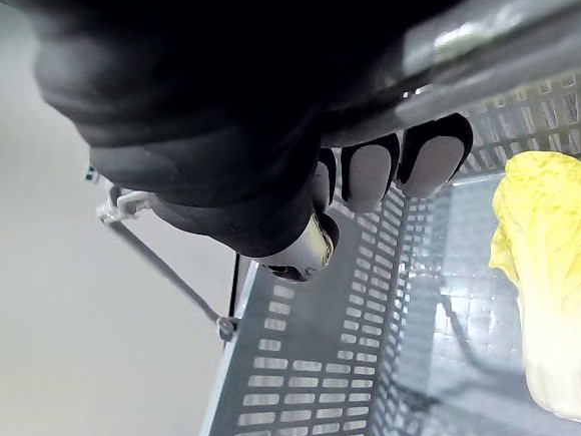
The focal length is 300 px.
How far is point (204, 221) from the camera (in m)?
0.075
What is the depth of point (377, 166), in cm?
10.0
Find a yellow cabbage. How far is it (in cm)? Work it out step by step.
Pixel: (566, 240)
Edge pixels: (565, 155), (565, 417)
Size in the image = 417 − 155 = 262 px
Physical size ≈ 17.9 cm
Distance = focal length × physical size ÷ size in the image = 300 × 17.9 ÷ 262 = 20.5 cm
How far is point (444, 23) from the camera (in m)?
0.053
